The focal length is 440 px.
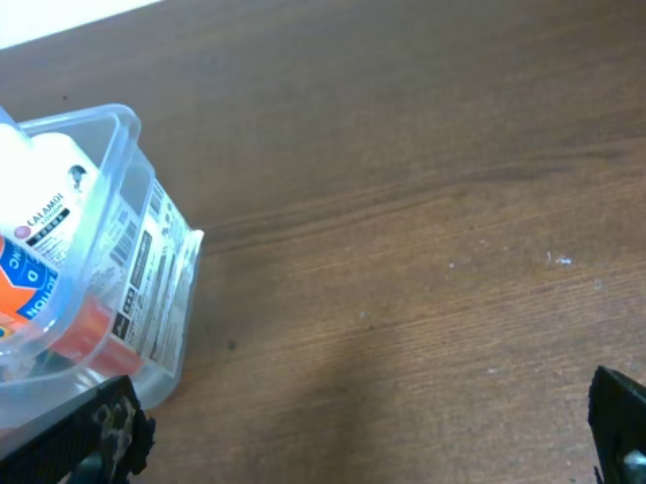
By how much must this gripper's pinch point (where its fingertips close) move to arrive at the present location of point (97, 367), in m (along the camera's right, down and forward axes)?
(-0.096, 0.016, 0.086)

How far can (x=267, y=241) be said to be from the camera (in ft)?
0.921

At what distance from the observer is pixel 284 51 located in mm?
410

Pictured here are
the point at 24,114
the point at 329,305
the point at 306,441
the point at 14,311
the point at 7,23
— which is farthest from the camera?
the point at 7,23

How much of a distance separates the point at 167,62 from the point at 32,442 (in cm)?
45.3

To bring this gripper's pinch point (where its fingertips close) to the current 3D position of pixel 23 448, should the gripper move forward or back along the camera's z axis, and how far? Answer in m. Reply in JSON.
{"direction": "back", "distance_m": 0.029}

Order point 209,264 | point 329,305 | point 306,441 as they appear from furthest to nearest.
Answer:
point 209,264
point 329,305
point 306,441

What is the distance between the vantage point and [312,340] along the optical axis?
0.233 m

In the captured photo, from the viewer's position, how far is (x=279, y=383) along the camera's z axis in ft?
0.734

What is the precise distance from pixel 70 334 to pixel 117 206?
2.37 inches

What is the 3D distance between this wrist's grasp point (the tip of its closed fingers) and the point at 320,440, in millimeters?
123

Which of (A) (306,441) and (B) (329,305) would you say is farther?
(B) (329,305)

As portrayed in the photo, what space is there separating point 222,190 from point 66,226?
118mm

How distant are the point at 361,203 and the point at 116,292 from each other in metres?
0.151

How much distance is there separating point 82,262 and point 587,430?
0.165m

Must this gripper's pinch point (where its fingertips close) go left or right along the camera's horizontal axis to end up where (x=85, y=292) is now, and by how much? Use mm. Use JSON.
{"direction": "left", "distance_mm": 95}

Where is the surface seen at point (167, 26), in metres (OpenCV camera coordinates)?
(-0.176, -0.245, 0.501)

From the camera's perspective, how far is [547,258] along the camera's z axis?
8.90 inches

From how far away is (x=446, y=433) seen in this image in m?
0.191

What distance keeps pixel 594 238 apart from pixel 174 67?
40.3 centimetres

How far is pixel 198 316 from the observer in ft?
0.855

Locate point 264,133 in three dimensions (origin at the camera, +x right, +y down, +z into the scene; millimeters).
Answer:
(-45, -85, 346)

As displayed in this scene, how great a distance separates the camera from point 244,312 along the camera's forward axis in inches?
10.00

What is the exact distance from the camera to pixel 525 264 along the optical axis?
227 mm

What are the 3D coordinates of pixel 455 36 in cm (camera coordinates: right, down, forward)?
(11.2, -17.3, 36.0)

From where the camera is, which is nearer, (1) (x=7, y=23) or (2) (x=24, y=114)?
(2) (x=24, y=114)

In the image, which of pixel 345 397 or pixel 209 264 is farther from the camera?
pixel 209 264
